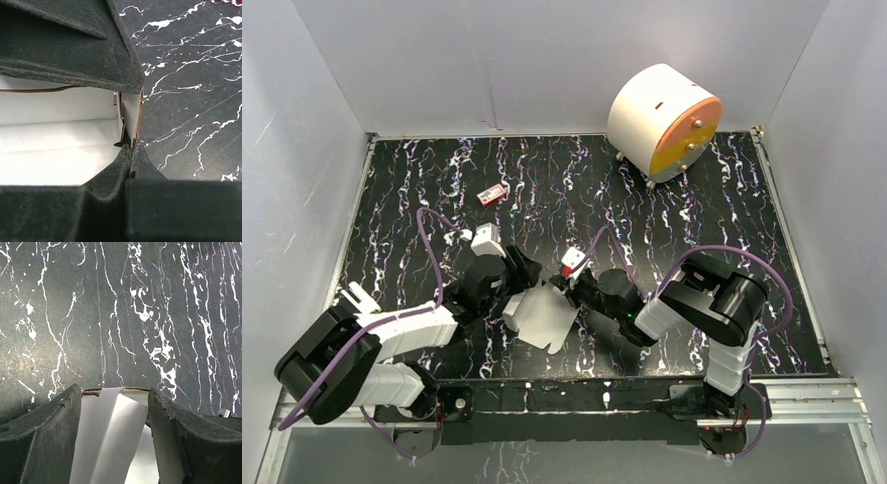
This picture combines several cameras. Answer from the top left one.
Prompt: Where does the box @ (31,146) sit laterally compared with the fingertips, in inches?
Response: 3.3 inches to the left or so.

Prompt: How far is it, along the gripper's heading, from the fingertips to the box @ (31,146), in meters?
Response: 0.017 meters from the fingertips.

